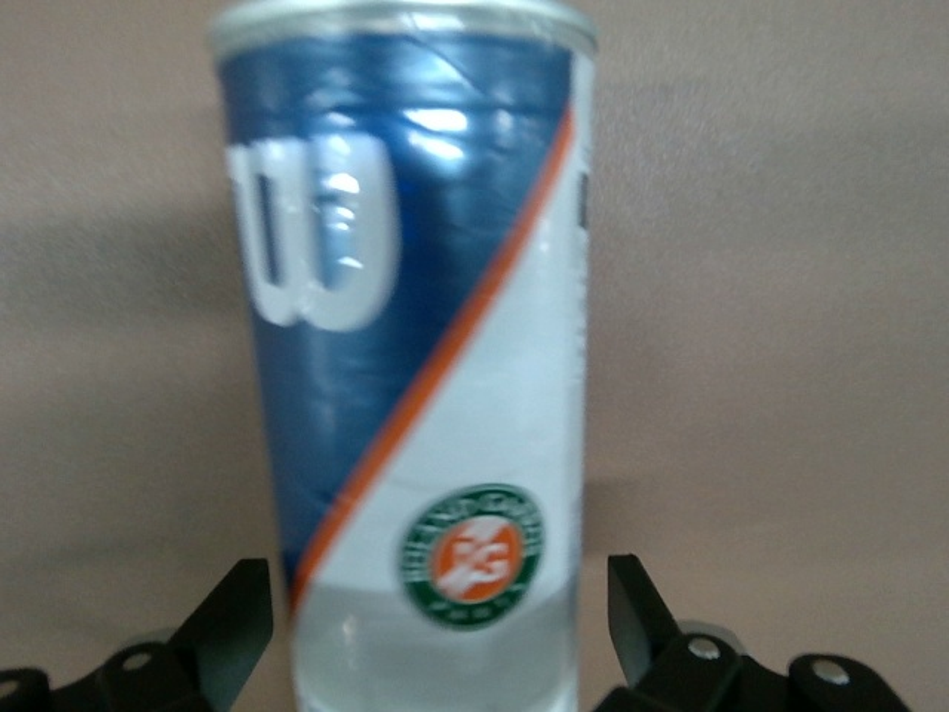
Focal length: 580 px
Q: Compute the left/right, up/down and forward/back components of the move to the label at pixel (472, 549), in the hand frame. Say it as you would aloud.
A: right one centimetre, up three centimetres, back five centimetres
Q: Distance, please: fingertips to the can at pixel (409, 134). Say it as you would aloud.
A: twelve centimetres
